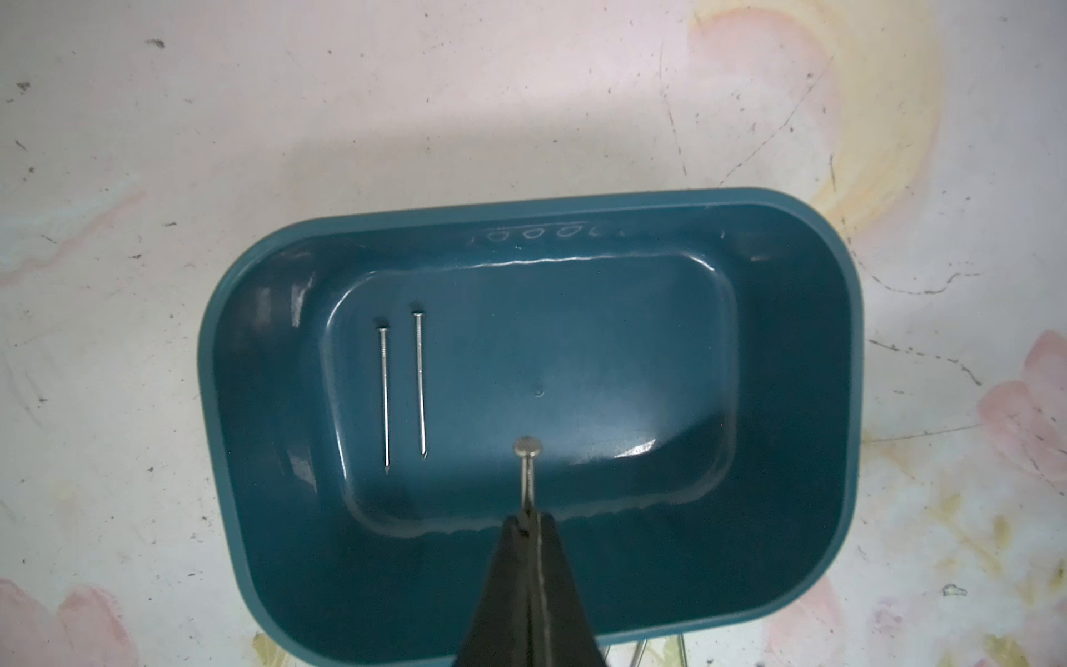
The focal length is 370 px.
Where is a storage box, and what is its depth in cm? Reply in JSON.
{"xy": [791, 404], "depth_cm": 17.7}
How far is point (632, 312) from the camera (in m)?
0.200
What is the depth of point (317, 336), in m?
0.184
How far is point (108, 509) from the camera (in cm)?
19.4
